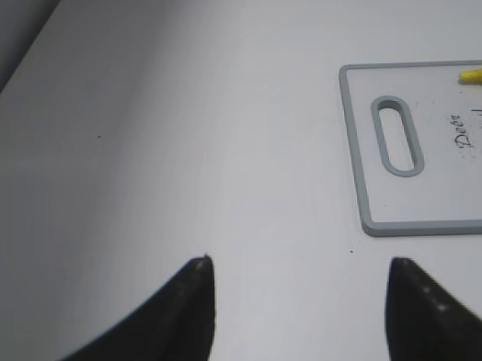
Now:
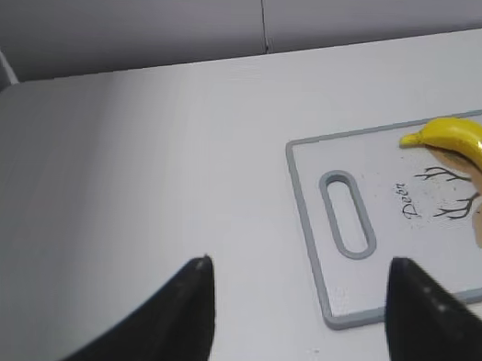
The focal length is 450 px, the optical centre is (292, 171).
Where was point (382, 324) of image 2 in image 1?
[421, 238]
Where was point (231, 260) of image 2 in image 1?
[275, 163]
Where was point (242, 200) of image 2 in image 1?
[291, 112]
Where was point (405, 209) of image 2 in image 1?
[457, 139]
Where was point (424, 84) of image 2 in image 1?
out of view
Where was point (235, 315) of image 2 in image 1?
[274, 211]
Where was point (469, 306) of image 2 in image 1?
out of view
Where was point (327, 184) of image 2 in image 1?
[379, 108]
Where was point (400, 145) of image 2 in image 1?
[460, 80]
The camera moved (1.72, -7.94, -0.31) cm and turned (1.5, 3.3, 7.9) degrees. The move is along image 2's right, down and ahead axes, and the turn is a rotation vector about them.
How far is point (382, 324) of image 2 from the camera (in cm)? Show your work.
Same point in image 1: (421, 238)
Lens distortion: small
Corrected for the turn = (421, 238) rotated by (-1.5, -3.3, -7.9) degrees = (403, 233)
Parallax in y = 233 - 324 = -91 px
Pixels from centre = 233 - 171 = 62 px
Depth = (focal length · move down - pixels from centre · move ahead) / parallax = (450 · (-7.94) - 62 · (-0.31)) / (-91) = (-3573 - (-19.22)) / (-91) = -3553.78 / (-91) = 39.1 cm
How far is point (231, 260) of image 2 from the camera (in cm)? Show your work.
Same point in image 1: (275, 163)
Lens distortion: small
Corrected for the turn = (275, 163) rotated by (-1.5, -3.3, -7.9) degrees = (249, 179)
Parallax in y = 179 - 260 = -81 px
Pixels from centre = 179 - 171 = 8 px
Depth = (focal length · move down - pixels from centre · move ahead) / parallax = (450 · (-7.94) - 8 · (-0.31)) / (-81) = (-3573 - (-2.48)) / (-81) = -3570.52 / (-81) = 44.1 cm
